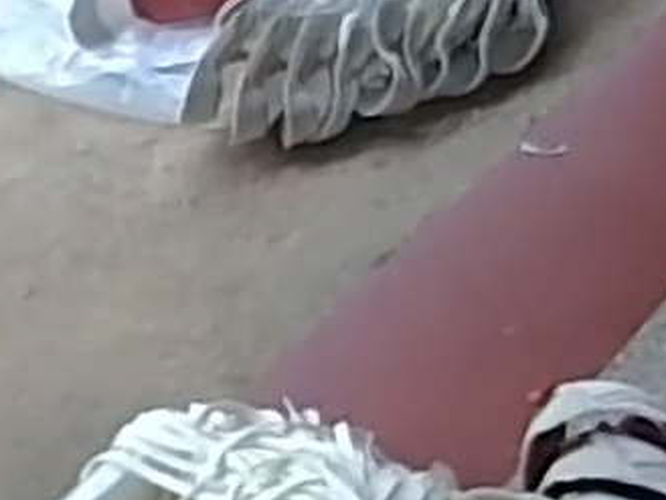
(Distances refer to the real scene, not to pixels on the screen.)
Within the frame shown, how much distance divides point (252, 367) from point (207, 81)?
308 mm

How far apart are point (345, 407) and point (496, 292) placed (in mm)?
184

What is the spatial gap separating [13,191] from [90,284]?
17.7cm

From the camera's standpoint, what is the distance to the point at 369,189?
1379mm

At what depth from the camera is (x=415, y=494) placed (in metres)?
0.886

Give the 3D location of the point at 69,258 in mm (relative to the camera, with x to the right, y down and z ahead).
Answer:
(-245, 7, 1353)

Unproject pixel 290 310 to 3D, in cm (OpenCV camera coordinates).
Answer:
(-3.6, 5.3, 125.9)

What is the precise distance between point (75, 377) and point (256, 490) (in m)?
0.350

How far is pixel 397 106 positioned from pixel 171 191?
0.800ft

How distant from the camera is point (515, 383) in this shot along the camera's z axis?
4.036 ft

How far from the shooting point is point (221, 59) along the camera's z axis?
1385 mm

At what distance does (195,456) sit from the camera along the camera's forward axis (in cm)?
95.0

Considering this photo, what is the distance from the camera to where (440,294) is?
1.277m

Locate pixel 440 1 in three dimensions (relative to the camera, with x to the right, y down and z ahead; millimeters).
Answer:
(109, -253, 1432)

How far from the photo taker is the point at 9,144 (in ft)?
4.882

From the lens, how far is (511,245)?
1318mm

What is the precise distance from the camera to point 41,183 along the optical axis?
1.439 meters
